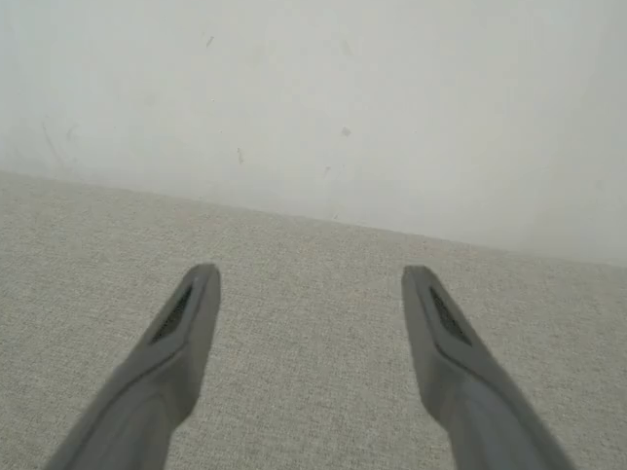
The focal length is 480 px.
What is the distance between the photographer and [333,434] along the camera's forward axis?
0.248 meters

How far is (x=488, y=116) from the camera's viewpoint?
1.589 feet

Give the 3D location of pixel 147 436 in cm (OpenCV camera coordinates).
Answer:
(-2.5, 3.1, 7.3)

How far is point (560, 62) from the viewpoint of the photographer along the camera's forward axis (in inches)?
17.36

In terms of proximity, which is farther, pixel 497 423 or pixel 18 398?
pixel 18 398

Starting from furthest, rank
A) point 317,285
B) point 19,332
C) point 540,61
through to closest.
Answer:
point 540,61
point 317,285
point 19,332

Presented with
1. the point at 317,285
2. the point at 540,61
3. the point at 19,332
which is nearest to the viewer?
the point at 19,332

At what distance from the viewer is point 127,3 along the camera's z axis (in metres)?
0.500

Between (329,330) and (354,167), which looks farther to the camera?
(354,167)

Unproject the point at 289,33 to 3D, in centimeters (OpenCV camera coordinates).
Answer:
(-2.5, -20.5, 48.1)

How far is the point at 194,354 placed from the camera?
8.9 cm

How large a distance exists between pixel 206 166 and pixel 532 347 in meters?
0.423

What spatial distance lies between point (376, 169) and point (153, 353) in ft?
1.580

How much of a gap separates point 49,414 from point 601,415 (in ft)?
0.981

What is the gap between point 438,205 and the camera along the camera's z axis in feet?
1.819

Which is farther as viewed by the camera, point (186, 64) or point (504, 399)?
point (186, 64)

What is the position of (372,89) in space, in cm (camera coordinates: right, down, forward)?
(6.1, -15.1, 49.4)

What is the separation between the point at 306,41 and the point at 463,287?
29.0cm

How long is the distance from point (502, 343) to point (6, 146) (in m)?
0.671

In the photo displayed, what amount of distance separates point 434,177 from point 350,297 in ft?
0.805

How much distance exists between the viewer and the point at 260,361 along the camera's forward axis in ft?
0.931

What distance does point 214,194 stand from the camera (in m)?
0.615

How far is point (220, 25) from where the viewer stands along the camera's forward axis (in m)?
0.492
